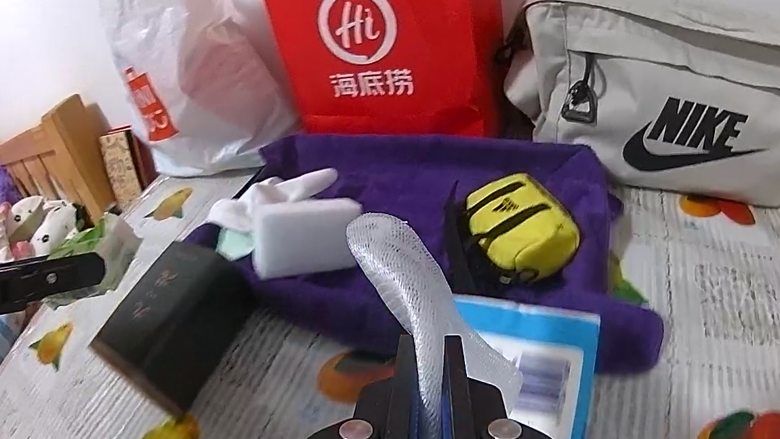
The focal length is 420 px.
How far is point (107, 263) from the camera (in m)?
0.19
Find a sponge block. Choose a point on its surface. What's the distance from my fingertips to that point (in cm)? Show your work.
Where the fingertips would meet: pixel (432, 355), depth ≈ 12.9 cm
Sponge block: pixel (298, 237), depth ≈ 28.3 cm
Forward = object depth - fingertip depth = 28.3 - 12.9 = 15.4 cm
Right of the fingertips ≈ -9.3 cm
Down from the fingertips ≈ -3.9 cm
Distance = √(forward² + right² + down²) = √(15.4² + (-9.3)² + (-3.9)²) = 18.4 cm
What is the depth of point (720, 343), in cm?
23.1
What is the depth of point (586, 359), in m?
0.18
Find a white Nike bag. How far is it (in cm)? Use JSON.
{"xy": [690, 96], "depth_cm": 28.9}
